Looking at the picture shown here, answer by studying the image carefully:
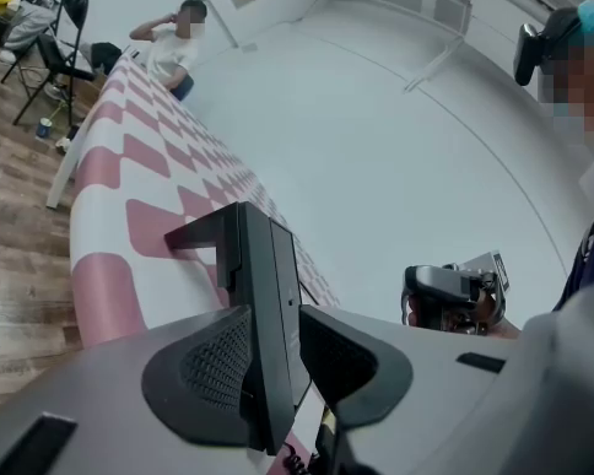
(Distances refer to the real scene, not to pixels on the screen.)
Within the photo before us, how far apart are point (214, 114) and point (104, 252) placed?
185.9cm

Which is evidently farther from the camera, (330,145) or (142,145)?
(330,145)

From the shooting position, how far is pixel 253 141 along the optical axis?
4.085ft

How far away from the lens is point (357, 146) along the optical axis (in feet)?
3.453

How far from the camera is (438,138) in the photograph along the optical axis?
3.042ft

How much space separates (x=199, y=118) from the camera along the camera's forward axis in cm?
145.1

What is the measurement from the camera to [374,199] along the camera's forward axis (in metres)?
0.998

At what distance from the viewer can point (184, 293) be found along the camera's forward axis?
5.95 inches

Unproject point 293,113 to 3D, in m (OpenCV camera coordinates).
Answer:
(-0.005, -0.916, 1.193)

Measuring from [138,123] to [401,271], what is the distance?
1145 mm

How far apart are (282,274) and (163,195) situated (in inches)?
7.07

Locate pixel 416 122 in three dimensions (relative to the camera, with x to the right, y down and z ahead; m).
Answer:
(0.798, -0.716, 0.970)

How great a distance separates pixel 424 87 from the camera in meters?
0.969

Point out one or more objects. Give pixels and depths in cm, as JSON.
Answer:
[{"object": "telephone handset", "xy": [259, 265], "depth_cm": 13.7}]

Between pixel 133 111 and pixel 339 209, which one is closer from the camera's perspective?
pixel 133 111

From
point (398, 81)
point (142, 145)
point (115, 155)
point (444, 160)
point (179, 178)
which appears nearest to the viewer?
point (115, 155)

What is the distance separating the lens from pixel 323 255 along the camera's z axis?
103.5 centimetres

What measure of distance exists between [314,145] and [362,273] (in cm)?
83.4
